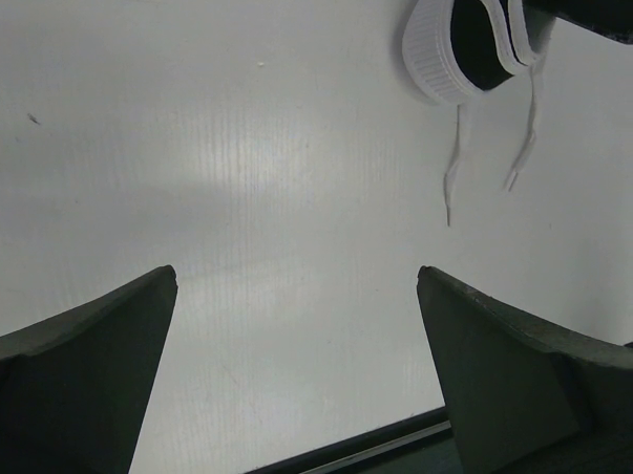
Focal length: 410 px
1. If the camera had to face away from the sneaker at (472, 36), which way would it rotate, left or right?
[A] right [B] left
[B] left
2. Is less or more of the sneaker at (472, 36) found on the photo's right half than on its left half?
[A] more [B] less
[A] more
